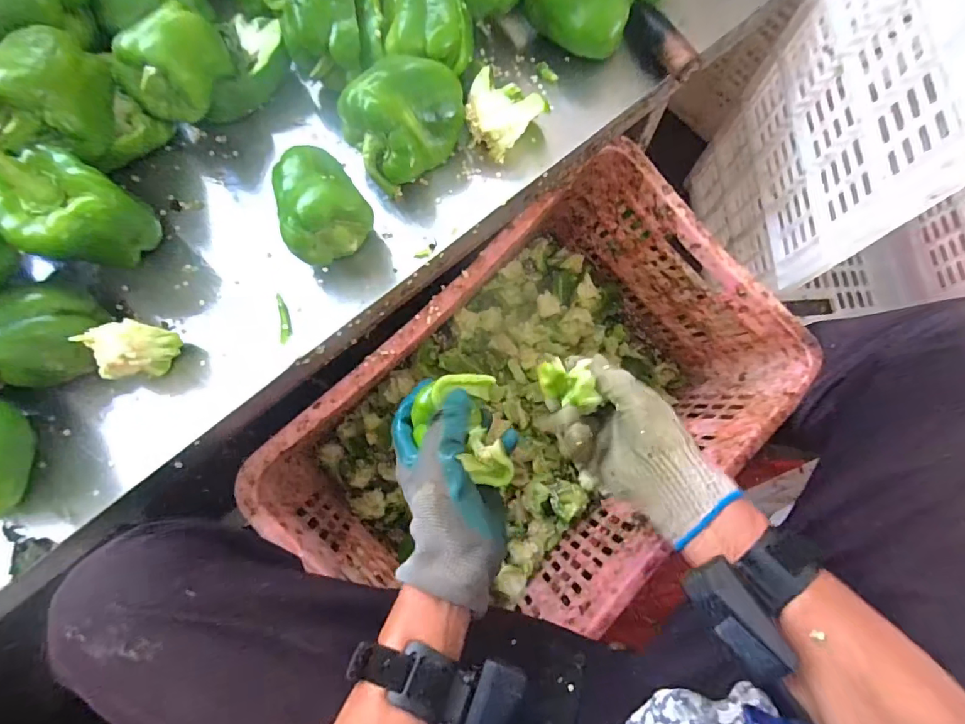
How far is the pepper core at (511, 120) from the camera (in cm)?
43.7
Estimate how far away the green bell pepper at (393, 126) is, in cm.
41.5
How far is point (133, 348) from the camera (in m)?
0.36
